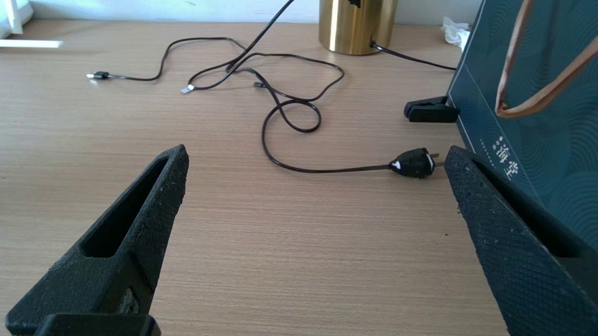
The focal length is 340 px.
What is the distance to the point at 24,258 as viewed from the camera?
11.67 inches

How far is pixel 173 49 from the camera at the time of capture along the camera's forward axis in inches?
21.51

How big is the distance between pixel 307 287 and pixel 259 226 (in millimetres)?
75

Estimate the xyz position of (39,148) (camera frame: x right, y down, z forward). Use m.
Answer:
(-0.313, -0.024, 0.393)

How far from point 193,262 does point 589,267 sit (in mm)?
276

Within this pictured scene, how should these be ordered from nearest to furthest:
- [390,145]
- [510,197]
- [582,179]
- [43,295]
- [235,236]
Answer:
[43,295], [510,197], [582,179], [235,236], [390,145]

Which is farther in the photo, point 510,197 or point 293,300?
point 293,300

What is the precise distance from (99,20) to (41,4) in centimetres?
10.8

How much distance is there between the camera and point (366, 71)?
1.634ft

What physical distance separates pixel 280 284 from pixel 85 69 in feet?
1.526

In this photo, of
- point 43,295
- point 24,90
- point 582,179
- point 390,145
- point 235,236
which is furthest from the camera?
point 24,90

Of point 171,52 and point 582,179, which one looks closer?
point 582,179

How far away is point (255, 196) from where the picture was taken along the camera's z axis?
0.341 meters

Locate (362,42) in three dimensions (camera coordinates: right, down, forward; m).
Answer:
(0.096, -0.191, 0.510)

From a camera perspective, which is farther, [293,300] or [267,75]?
[267,75]

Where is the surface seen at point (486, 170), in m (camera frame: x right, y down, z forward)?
(0.058, 0.001, 0.106)

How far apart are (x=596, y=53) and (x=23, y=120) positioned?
1.908ft

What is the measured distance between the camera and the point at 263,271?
28.6 centimetres

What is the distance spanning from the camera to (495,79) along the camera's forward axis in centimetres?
33.7

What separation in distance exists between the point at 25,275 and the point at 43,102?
27.5 cm

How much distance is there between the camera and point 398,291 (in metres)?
0.275

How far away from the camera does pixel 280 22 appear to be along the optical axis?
612 millimetres

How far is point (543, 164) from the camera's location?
272 mm
